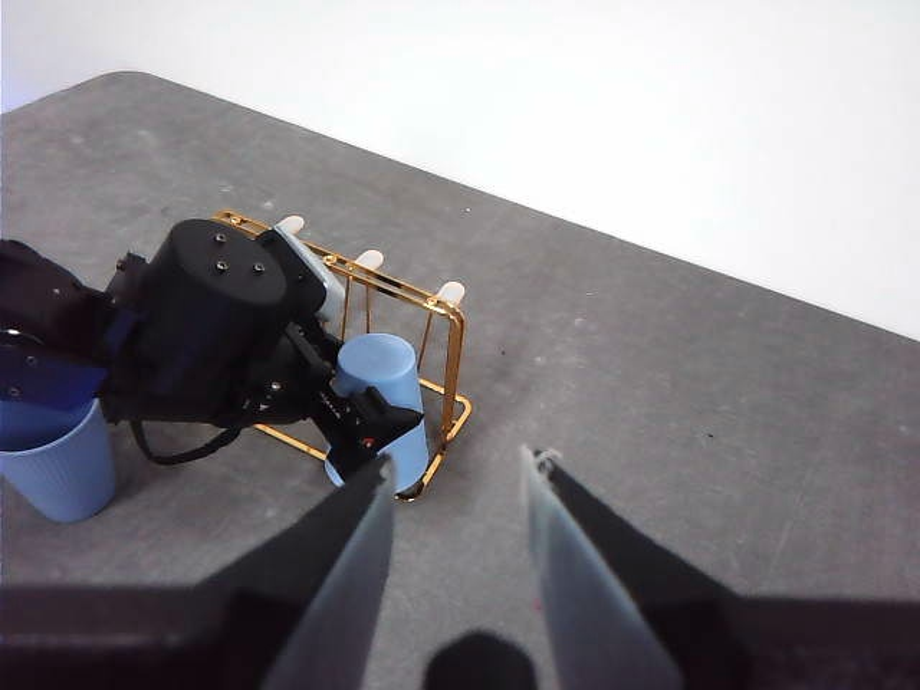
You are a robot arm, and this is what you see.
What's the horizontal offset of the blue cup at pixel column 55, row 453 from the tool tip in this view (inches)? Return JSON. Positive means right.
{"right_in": -10.8}

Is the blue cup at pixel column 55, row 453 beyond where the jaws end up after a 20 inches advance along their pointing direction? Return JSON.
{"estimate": false}

